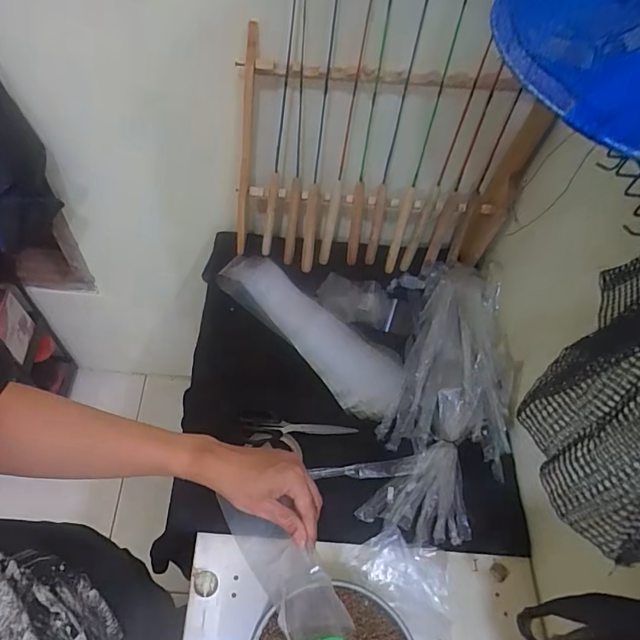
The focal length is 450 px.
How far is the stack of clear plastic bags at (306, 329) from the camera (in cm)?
81.6
